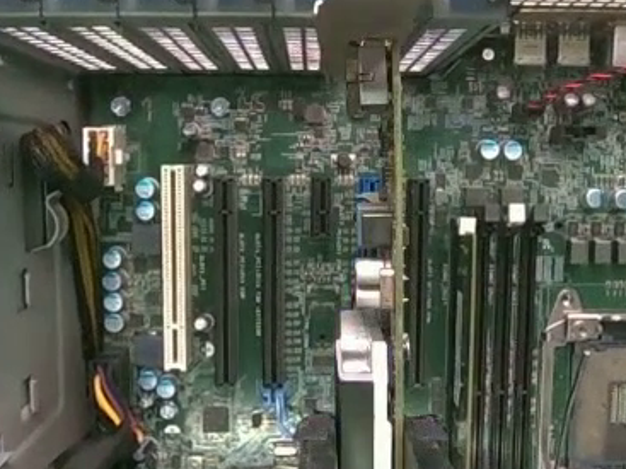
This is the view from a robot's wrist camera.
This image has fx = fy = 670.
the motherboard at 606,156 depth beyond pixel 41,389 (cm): 3.7
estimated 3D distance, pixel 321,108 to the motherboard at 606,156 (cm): 12.5
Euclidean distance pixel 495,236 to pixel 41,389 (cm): 19.0
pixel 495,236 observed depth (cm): 28.5
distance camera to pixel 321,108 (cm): 28.4
